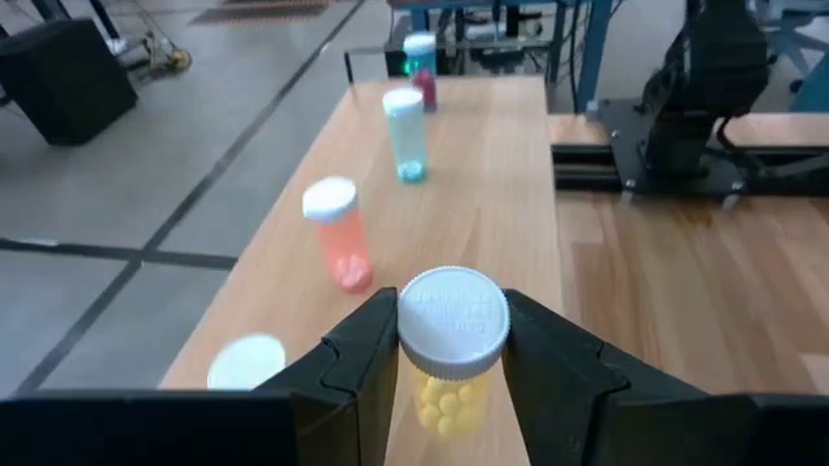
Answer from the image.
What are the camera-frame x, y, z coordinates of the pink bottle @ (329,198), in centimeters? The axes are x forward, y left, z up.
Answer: [20.4, 4.2, 1.8]
